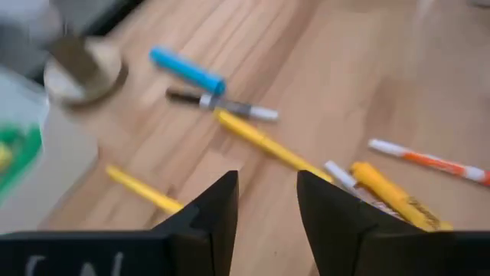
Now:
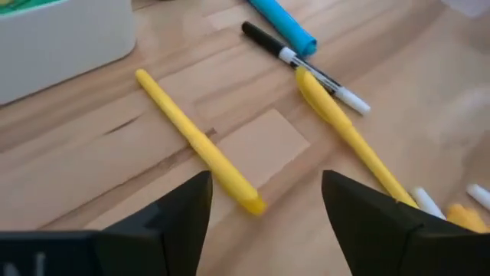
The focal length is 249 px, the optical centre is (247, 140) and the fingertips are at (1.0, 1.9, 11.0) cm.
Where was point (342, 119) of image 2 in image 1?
[256, 137]
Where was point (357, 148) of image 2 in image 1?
[275, 153]
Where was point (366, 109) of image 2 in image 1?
[275, 117]
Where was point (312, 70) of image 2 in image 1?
[227, 105]
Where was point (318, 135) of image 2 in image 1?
[247, 152]
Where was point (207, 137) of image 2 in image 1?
[167, 197]
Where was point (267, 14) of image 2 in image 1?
[183, 72]
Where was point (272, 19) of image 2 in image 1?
[187, 74]
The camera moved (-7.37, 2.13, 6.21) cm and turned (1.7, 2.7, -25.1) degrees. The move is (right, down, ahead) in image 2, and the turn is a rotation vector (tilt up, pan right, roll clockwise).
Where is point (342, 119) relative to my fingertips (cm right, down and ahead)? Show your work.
Same point in image 1: (256, 137)
Lens distortion: small
Corrected for the turn = (256, 137) rotated by (-1.7, -2.7, 25.1) degrees = (243, 146)
Disparity in x = 243 - 342 = -99 px
Pixels from centre = 243 - 247 = -4 px
Depth = (focal length · move right - pixels from centre · move ahead) / disparity = (249 · (-7.37) - (-4) · 6.21) / (-99) = (-1835.13 - (-24.84)) / (-99) = -1810.29 / (-99) = 18.3 cm
Right of the camera = (x - centre x) · depth / focal length = (342 - 247) · 18.3 / 249 = 7.0 cm
Down from the camera = (y - centre y) · depth / focal length = (119 - 140) · 18.3 / 249 = -1.5 cm
From the fingertips = (right, down, depth) - fingertips = (7.0, -1.5, 18.3) - (1.0, 1.9, 11.0) = (6.0, -3.4, 7.3) cm
Is that point where the fingertips would close? no
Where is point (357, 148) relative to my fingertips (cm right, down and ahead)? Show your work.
Same point in image 1: (275, 153)
Lens distortion: small
Corrected for the turn = (275, 153) rotated by (-1.7, -2.7, 25.1) degrees = (254, 168)
Disparity in x = 254 - 357 = -103 px
Pixels from centre = 254 - 247 = 7 px
Depth = (focal length · move right - pixels from centre · move ahead) / disparity = (249 · (-7.37) - 7 · 6.21) / (-103) = (-1835.13 - 43.47) / (-103) = -1878.6 / (-103) = 18.2 cm
Right of the camera = (x - centre x) · depth / focal length = (357 - 247) · 18.2 / 249 = 8.0 cm
Down from the camera = (y - centre y) · depth / focal length = (148 - 140) · 18.2 / 249 = 0.6 cm
From the fingertips = (right, down, depth) - fingertips = (8.0, 0.6, 18.2) - (1.0, 1.9, 11.0) = (7.0, -1.3, 7.2) cm
Is that point where the fingertips would close? no
